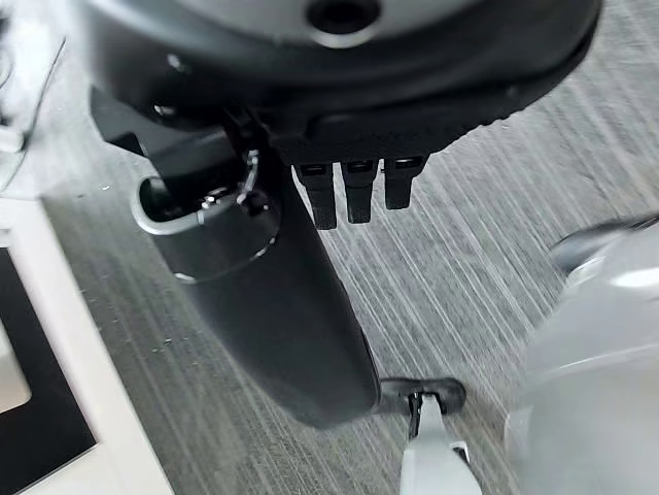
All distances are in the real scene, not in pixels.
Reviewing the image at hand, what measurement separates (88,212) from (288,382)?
1.11m

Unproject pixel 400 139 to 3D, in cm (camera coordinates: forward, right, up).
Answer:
(7.2, 1.7, 2.8)

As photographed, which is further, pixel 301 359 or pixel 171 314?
pixel 171 314

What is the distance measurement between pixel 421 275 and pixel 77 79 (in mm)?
1164

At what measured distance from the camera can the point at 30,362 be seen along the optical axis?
2.296 ft

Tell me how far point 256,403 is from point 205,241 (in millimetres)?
777

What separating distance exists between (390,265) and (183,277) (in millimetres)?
592

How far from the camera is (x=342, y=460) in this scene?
0.68 metres

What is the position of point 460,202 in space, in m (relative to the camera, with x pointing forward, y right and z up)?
(0.598, 0.255, 0.107)

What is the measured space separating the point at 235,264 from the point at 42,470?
0.93m

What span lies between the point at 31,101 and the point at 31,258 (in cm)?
62.5

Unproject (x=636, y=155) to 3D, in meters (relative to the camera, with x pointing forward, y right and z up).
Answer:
(0.503, 0.508, 0.169)

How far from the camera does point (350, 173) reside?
13.0 centimetres

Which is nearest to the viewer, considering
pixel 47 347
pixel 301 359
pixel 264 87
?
pixel 264 87

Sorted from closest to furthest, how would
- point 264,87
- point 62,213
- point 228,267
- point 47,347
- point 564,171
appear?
point 264,87 < point 228,267 < point 564,171 < point 47,347 < point 62,213

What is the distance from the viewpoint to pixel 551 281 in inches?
21.55

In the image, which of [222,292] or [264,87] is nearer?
[264,87]

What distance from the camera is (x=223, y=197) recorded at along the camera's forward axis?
0.07 m

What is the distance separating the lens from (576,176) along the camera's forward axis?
533 millimetres

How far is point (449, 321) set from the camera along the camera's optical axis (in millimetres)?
607

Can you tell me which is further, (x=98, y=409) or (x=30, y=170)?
(x=30, y=170)

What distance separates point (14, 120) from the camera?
3.448 ft

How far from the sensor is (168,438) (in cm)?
84.2
